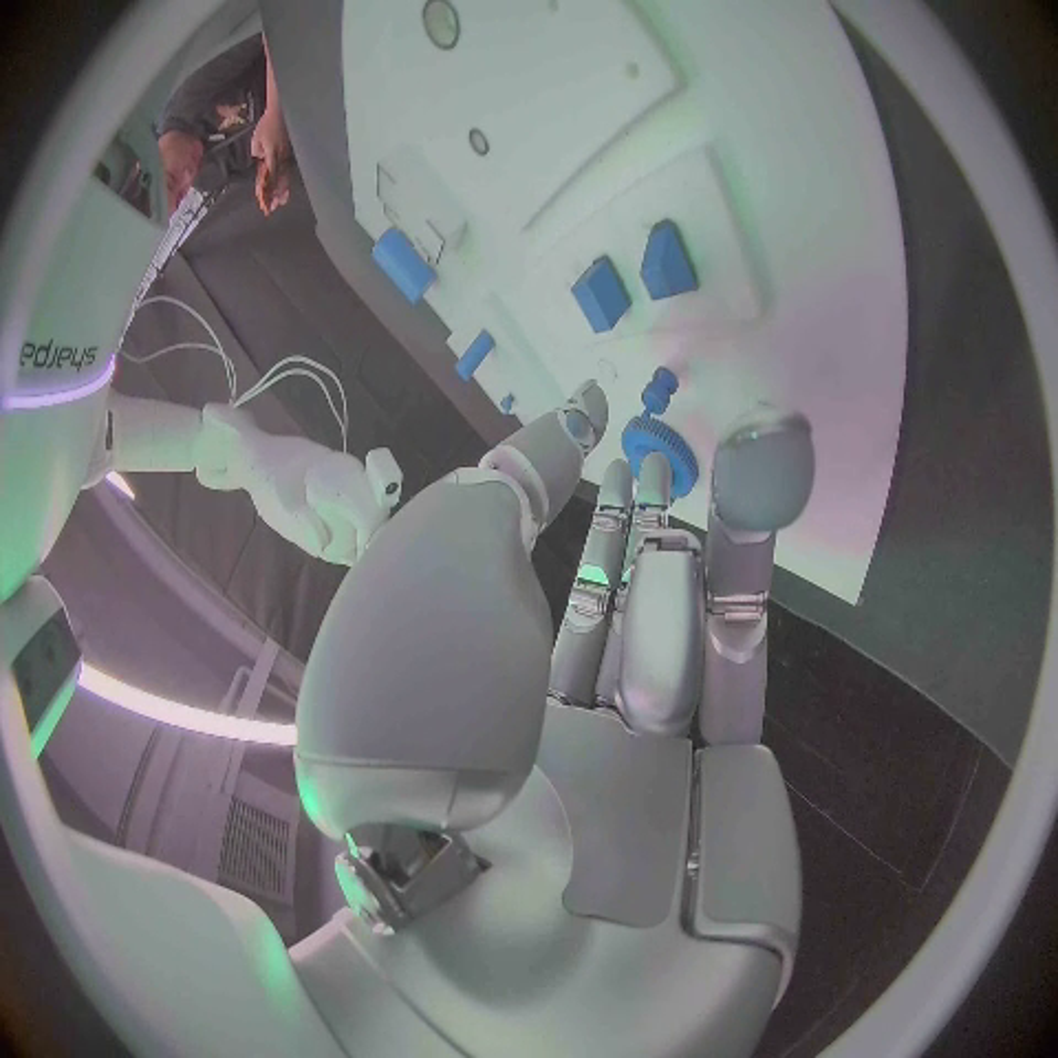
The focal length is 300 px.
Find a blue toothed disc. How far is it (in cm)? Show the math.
Pixel: (644, 435)
Edge pixels: (621, 434), (697, 474)
Apparent size = √((697 - 621)² + (474 - 434)²) = 86 px
Real size ≈ 5.5 cm
Distance from the camera = focal length × real size / apparent size = 300 × 5.5 / 86 = 19.2 cm
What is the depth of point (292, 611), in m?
1.052
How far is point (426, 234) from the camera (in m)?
0.162
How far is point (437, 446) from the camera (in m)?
1.292
